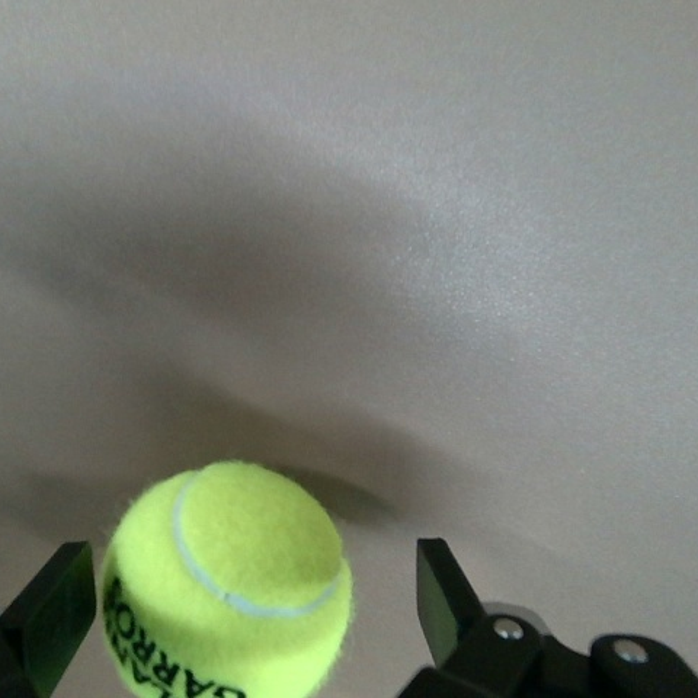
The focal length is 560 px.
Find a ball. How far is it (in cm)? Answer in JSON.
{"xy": [226, 570], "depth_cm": 12.0}
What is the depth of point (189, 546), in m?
0.122
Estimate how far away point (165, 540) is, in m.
0.123
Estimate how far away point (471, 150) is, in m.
0.152
